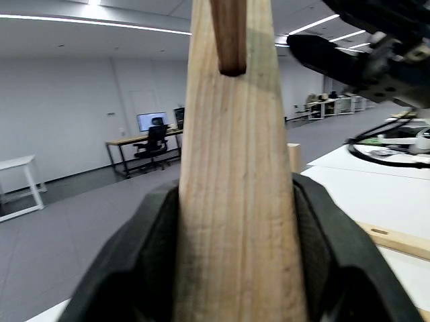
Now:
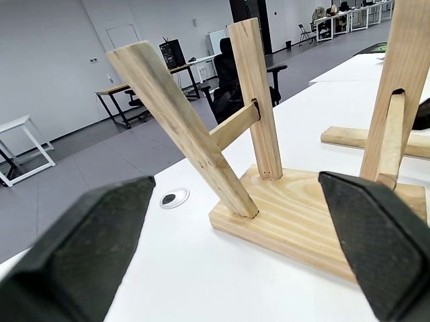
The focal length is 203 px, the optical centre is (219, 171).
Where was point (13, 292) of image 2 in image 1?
on the gripper
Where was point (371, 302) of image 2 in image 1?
on the gripper
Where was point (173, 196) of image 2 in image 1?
hidden
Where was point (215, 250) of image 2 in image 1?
out of view
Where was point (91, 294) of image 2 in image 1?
on the gripper
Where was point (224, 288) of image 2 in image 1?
out of view
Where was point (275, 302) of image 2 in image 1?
out of view
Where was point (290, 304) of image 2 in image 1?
out of view
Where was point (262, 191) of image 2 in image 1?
hidden
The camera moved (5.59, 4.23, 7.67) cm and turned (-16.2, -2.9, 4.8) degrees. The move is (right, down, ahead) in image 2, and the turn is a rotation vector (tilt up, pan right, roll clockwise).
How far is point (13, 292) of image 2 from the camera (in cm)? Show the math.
Same point in image 1: it moves with the camera, so can't triangulate
Depth ≈ 4.2 cm
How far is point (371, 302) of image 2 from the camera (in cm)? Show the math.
Same point in image 1: it moves with the camera, so can't triangulate
Depth ≈ 6.4 cm
